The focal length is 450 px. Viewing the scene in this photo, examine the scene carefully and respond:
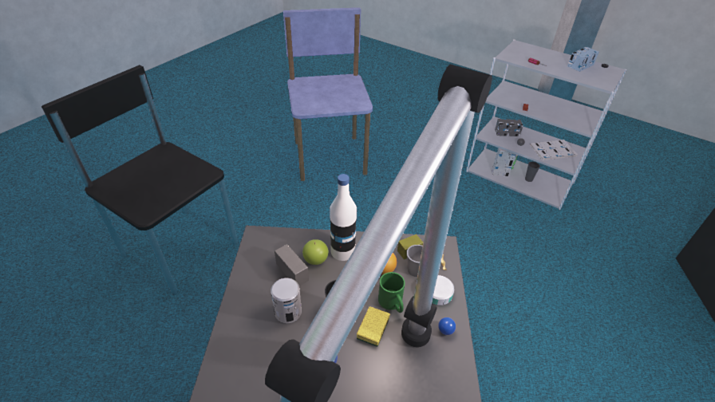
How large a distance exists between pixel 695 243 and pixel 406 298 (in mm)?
1733

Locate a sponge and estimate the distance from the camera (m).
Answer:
[373,326], 1.189 m

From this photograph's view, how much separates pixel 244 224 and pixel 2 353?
3.718 feet

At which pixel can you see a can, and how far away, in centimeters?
(443, 291), 126.7 centimeters

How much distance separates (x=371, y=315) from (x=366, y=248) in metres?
0.70

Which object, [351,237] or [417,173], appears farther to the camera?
[351,237]

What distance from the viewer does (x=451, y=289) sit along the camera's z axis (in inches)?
50.15

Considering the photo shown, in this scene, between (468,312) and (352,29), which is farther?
(352,29)

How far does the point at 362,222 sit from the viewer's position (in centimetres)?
243.9

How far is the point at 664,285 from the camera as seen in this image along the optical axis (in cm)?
217.7

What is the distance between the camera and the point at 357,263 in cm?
55.0

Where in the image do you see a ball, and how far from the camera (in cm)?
(447, 325), 117.8 cm

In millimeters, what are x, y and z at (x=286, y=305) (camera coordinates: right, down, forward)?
(-182, 270, 1160)

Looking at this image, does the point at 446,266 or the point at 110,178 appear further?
the point at 110,178

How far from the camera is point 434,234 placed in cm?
89.6

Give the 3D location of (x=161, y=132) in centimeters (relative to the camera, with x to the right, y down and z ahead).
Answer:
(-91.3, -32.2, 209.7)

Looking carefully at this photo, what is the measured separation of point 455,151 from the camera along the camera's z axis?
749mm

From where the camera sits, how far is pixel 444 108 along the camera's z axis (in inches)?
25.59

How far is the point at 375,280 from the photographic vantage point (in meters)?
0.55

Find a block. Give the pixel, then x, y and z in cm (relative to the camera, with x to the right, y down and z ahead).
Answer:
(291,265), at (-18.8, 18.4, 128.7)

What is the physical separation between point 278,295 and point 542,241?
66.75 inches
